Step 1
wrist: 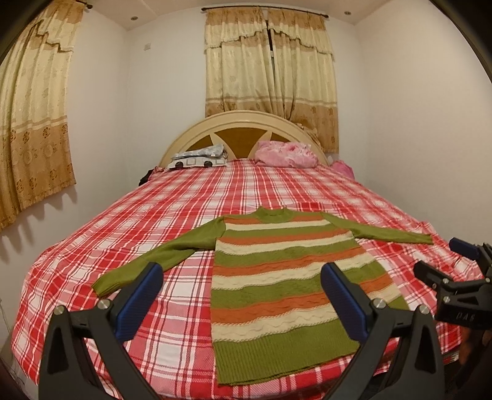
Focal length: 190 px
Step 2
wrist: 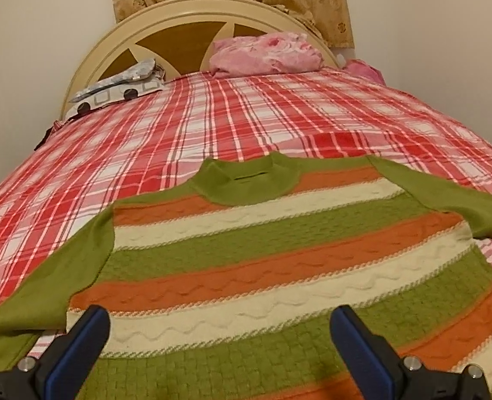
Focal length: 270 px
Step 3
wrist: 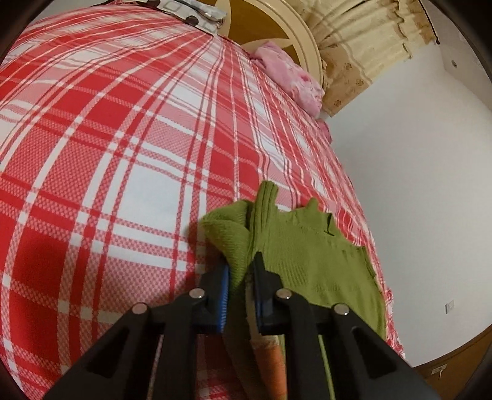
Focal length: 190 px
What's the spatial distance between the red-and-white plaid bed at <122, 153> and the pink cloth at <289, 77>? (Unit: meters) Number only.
1.13
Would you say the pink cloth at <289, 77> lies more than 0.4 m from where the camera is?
Yep
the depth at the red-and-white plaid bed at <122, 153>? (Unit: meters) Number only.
0.11
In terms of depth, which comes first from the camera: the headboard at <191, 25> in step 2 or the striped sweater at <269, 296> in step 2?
striped sweater
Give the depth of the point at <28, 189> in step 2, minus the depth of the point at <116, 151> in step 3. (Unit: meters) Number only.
0.39
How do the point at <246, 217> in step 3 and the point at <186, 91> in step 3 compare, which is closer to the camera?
point at <246, 217> in step 3
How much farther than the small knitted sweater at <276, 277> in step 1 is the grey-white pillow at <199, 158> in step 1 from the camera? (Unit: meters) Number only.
1.31
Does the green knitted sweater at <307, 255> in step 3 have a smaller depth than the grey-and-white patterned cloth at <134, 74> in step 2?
Yep
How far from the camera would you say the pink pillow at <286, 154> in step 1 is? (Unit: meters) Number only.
1.58
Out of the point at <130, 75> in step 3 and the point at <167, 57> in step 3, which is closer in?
point at <130, 75> in step 3
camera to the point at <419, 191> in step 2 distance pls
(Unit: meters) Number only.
0.29
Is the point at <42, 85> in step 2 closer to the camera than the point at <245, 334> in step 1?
Nope
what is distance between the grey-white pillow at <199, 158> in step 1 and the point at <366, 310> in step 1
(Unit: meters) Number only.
1.76
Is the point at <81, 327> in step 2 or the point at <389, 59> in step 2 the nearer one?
point at <81, 327> in step 2
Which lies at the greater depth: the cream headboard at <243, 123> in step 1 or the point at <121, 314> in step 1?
cream headboard at <243, 123> in step 1
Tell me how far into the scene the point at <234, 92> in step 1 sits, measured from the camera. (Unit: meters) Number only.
1.73
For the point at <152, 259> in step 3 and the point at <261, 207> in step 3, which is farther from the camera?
point at <261, 207> in step 3
